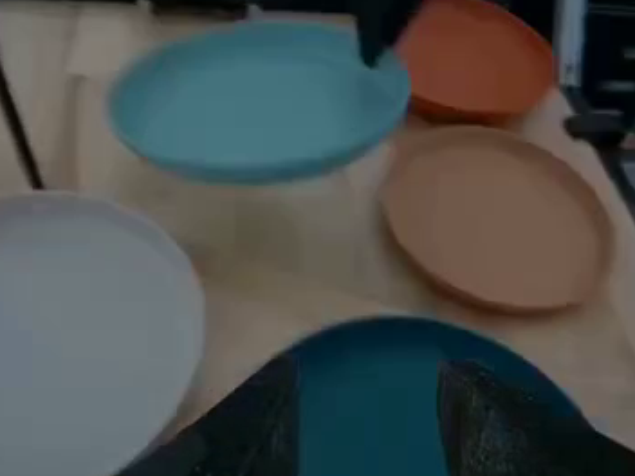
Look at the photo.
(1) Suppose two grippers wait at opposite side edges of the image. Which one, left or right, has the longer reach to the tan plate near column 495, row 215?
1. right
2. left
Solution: 2
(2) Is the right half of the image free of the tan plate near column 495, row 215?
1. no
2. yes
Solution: 1
